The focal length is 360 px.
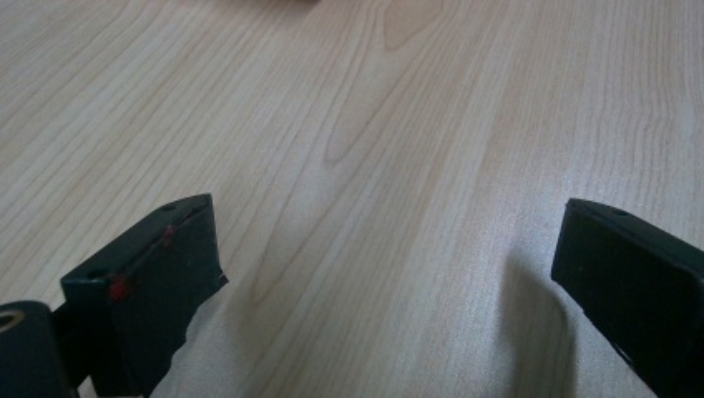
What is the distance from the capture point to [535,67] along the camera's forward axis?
13.6 cm

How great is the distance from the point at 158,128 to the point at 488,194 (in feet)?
0.389

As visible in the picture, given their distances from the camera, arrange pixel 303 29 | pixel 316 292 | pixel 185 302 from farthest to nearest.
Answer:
pixel 303 29
pixel 316 292
pixel 185 302

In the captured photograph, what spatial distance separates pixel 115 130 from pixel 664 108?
0.647ft

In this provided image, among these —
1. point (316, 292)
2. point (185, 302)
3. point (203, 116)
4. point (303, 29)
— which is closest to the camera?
point (185, 302)

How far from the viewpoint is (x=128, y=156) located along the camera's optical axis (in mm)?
127

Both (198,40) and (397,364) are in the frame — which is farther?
(198,40)

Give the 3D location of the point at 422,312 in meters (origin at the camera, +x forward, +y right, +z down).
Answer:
(0.096, 0.019, 0.031)

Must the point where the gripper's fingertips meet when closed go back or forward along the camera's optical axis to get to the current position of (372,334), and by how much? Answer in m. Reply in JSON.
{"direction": "back", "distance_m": 0.018}

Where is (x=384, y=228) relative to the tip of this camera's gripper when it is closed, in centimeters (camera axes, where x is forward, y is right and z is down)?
(-0.4, 0.0, 0.2)

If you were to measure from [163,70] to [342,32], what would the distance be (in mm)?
76

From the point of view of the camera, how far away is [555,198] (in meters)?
0.110

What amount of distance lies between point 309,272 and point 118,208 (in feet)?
0.224

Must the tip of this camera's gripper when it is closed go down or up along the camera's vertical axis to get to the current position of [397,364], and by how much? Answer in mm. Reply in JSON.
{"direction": "down", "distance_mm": 35}

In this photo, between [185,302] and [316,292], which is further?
[316,292]

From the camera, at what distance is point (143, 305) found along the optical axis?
0.063 m

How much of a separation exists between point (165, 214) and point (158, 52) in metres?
0.109

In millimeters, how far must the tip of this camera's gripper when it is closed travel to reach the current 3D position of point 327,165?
27

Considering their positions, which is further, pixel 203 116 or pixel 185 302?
pixel 203 116

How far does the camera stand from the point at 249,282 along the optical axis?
0.337 feet

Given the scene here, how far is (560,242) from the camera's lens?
0.275ft

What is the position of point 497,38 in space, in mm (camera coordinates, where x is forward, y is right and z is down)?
(144, 59, -65)

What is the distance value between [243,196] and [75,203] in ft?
0.188

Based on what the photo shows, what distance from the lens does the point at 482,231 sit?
0.106 metres

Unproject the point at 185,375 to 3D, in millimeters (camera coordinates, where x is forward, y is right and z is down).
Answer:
(92, -42, 46)

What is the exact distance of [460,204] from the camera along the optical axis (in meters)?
0.110

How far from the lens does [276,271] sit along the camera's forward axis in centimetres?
10.4
